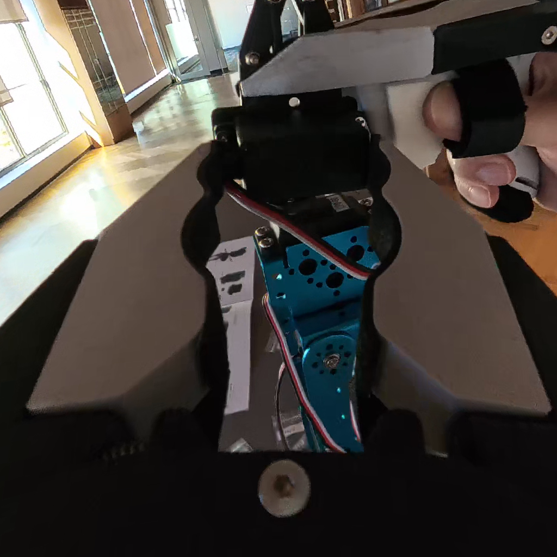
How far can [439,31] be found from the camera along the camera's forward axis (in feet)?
0.401

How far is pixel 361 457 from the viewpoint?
5.9 centimetres

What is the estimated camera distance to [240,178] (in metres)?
0.148

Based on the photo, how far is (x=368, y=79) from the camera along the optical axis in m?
0.135

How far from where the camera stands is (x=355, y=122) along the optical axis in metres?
0.138

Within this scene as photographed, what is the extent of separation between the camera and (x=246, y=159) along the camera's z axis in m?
0.140

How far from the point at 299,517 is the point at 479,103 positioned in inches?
5.41

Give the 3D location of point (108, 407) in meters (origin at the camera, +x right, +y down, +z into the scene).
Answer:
(-0.024, 0.017, 0.069)

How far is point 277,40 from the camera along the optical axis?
13.8 cm

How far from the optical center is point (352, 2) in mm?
4252

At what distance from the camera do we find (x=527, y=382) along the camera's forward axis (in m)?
0.068

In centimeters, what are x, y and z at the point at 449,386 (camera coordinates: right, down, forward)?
(2.5, 1.5, 6.8)

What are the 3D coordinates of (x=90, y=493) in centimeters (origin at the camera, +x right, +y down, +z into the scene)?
(-2.1, 2.3, 5.8)
